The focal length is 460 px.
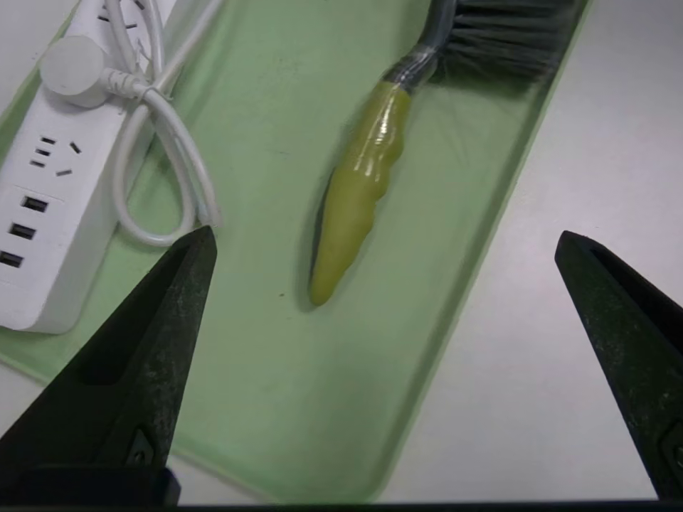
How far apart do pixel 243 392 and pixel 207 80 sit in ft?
0.57

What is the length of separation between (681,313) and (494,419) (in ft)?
0.52

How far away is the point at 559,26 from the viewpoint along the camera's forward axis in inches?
9.10

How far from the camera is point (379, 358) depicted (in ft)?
0.76

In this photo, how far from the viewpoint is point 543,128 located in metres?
0.26

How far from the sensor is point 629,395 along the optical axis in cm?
9.0

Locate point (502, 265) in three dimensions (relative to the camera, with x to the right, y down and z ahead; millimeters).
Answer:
(86, 5, 241)

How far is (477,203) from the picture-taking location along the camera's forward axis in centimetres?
24.6

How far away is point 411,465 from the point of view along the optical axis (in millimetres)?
223

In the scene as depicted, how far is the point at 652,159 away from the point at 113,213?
0.968ft

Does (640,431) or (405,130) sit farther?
(405,130)

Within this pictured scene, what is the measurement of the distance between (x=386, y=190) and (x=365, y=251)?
0.04 m

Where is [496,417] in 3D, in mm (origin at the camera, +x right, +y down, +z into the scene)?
(78, 81, 227)

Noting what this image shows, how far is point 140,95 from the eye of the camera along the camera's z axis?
0.717ft

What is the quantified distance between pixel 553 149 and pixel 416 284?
0.359 ft

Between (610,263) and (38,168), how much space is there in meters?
0.25

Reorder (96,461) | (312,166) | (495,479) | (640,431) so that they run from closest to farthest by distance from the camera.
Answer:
(96,461), (640,431), (495,479), (312,166)

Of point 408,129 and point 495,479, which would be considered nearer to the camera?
point 495,479

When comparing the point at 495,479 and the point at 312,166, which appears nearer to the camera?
the point at 495,479

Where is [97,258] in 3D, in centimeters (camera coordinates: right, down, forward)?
(-12.6, 0.1, 23.9)

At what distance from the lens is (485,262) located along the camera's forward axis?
0.792 feet

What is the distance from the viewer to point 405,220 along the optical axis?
0.24 metres

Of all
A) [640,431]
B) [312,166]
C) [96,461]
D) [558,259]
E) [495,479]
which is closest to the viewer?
[96,461]
